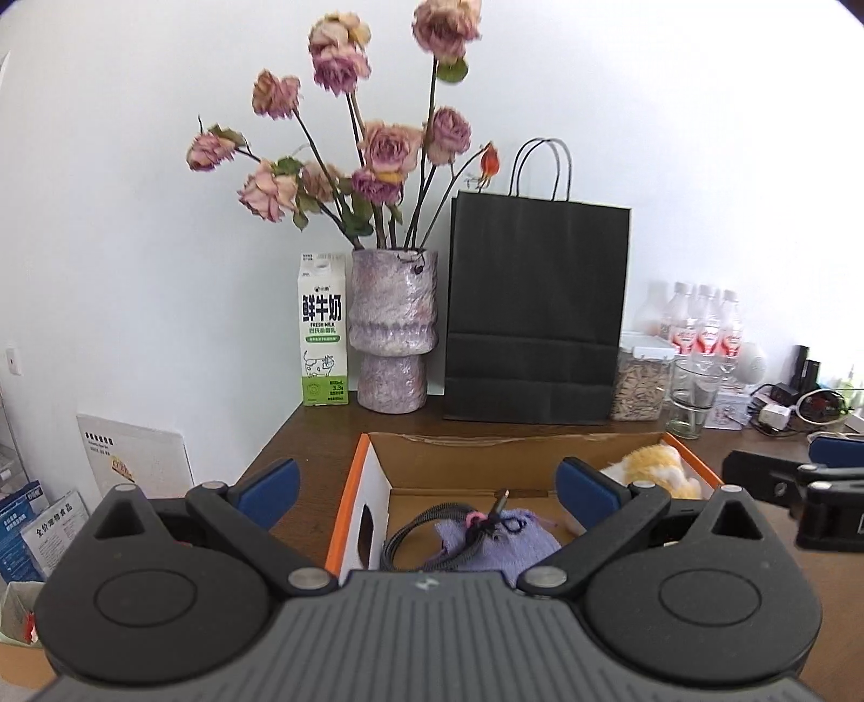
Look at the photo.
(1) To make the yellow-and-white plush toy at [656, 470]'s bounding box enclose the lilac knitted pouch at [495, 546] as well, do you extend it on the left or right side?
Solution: left
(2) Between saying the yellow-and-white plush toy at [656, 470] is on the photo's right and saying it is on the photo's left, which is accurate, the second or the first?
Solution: the first
